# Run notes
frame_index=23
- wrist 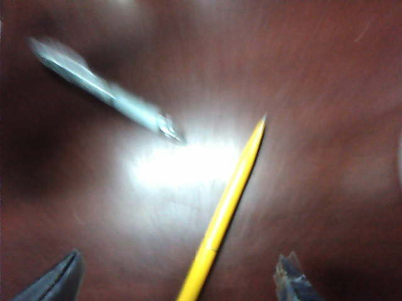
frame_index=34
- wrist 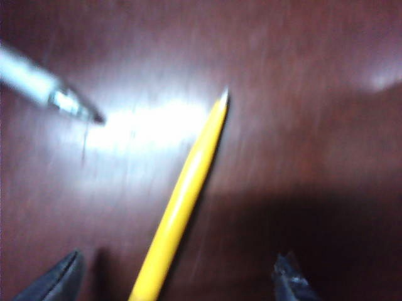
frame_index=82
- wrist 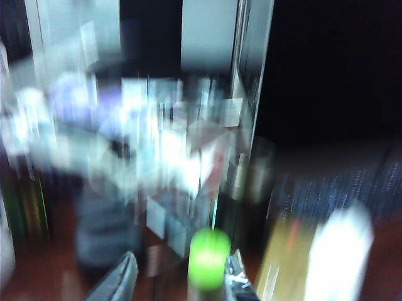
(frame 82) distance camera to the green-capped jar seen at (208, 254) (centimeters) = 37.9
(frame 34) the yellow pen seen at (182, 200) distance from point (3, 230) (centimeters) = 7.4
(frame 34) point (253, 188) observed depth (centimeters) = 10.9
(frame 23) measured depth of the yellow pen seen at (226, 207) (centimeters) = 16.4
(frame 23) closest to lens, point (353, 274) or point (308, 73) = point (353, 274)
